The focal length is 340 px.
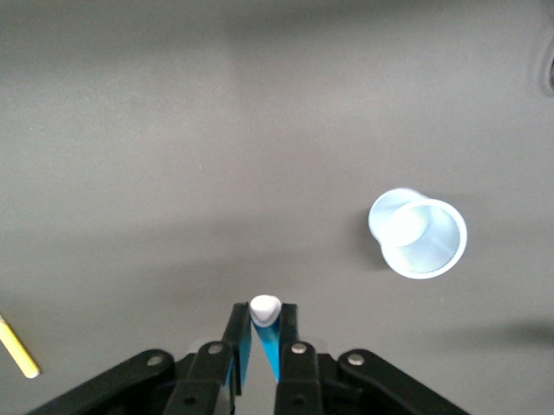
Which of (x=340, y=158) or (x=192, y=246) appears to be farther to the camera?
(x=192, y=246)

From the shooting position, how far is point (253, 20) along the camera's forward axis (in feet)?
1.353

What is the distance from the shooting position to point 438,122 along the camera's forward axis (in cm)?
42.4

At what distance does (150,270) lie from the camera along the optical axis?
50.1cm

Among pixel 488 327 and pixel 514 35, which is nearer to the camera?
pixel 514 35

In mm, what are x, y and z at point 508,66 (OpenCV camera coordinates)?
(280, -170, 404)

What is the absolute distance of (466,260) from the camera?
46.4cm

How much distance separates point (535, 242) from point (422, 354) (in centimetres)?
22.4

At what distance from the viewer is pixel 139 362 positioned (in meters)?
0.109

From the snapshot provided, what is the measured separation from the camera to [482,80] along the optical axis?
1.344 ft

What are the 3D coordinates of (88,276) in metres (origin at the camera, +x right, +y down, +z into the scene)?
(-0.286, 0.104, 0.511)

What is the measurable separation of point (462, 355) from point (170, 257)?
1.501 ft

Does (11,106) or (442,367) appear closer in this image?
(11,106)

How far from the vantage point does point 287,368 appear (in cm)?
10.5

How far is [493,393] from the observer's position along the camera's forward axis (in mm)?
510

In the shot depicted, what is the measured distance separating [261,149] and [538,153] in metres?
0.354

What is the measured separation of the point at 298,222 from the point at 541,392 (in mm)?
454

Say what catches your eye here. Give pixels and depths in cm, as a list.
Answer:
- cup (418,233): 44.9 cm
- marker (266,310): 14.9 cm
